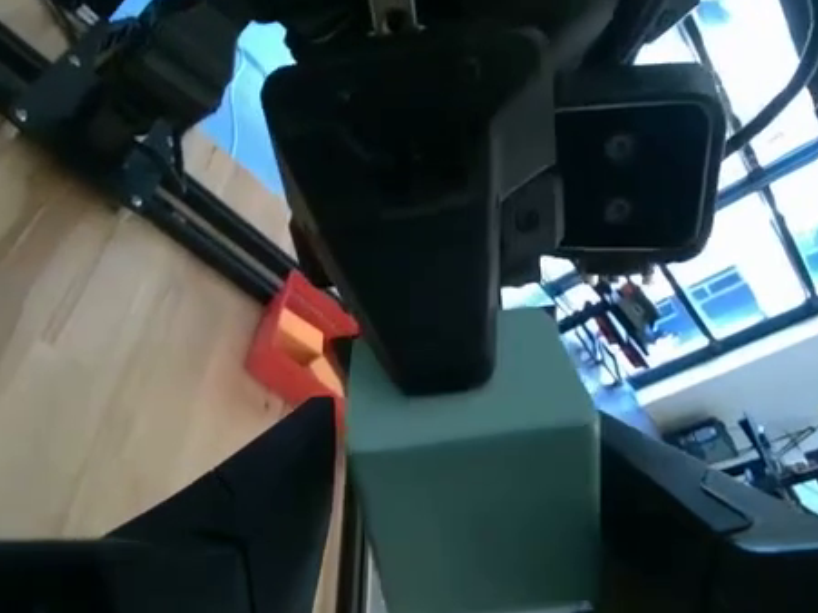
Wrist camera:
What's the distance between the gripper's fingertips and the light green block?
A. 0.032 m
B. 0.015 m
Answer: A. 0.032 m
